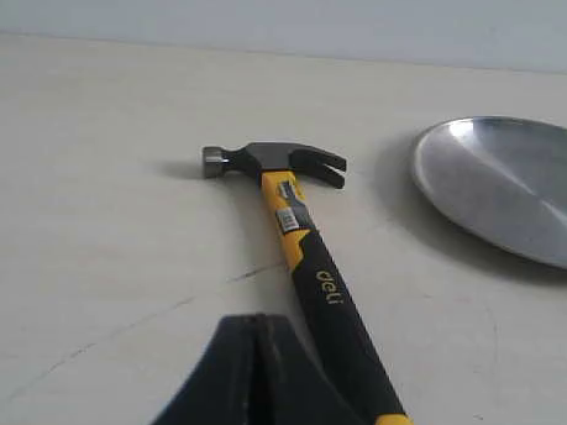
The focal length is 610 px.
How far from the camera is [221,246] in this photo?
1.315 ft

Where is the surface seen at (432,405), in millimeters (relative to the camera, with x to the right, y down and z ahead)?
(75, 97, 316)

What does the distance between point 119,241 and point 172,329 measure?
87 millimetres

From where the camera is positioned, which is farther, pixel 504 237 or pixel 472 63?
pixel 472 63

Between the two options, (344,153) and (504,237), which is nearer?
(504,237)

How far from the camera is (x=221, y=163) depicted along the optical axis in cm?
46.2

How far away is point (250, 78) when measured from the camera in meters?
0.611

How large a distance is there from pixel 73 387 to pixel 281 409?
25.6 cm

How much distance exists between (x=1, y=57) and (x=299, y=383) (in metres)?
0.637

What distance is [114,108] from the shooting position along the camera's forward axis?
0.546m

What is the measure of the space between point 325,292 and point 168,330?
0.091m

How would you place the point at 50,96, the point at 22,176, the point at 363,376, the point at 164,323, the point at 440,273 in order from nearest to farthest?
the point at 363,376, the point at 164,323, the point at 440,273, the point at 22,176, the point at 50,96

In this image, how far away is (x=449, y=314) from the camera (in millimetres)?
368

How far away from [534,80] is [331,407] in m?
0.639

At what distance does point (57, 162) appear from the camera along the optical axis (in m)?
0.470

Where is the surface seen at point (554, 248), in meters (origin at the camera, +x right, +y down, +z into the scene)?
(0.182, 0.024, 0.424)

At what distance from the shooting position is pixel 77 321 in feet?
1.123

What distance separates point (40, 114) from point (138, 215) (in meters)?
0.180

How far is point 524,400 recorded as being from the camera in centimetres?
32.2

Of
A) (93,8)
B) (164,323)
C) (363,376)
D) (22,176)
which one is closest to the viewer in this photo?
(363,376)

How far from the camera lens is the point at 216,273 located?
14.98 inches

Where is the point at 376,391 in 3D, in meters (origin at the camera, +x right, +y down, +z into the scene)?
(0.043, 0.084, 0.291)

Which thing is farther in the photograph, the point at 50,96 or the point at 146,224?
the point at 50,96
